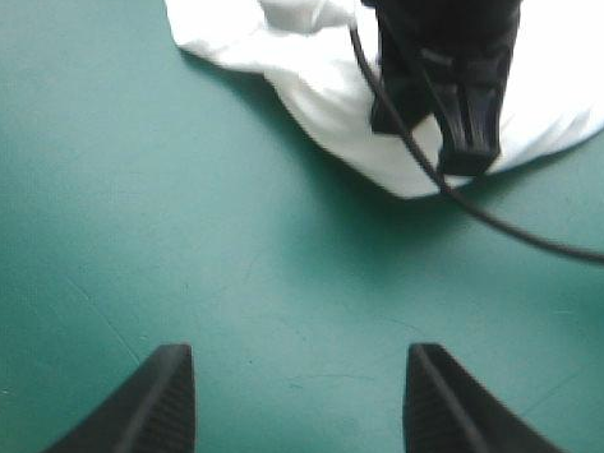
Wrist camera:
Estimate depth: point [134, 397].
Approx. 3.7 inches.

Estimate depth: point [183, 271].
Approx. 16.2 inches.

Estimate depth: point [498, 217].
Approx. 16.4 inches.

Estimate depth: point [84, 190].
Approx. 16.9 inches.

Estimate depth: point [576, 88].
Approx. 16.9 inches.

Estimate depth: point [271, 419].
Approx. 15.0 inches.

